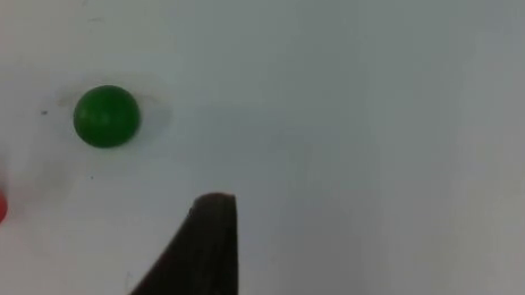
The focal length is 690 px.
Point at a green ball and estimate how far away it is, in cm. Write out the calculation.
Position in the image: (107, 117)
Opposite edges: (74, 116), (140, 116)
Size in the image = 140 - 74 = 66 px
Real size ~ 4.3 cm
Distance from the camera = focal length * real size / size in the image = 690 * 4.3 / 66 = 45.0 cm
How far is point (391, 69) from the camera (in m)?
0.526
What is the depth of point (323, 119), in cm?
50.3
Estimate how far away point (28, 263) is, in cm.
44.7
